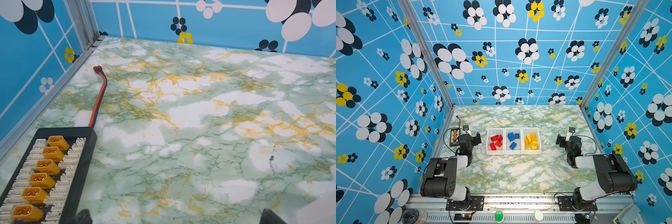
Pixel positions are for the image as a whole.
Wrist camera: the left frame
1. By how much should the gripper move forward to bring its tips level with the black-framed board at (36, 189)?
58 mm
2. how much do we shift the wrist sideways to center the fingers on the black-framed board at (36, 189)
128 mm left
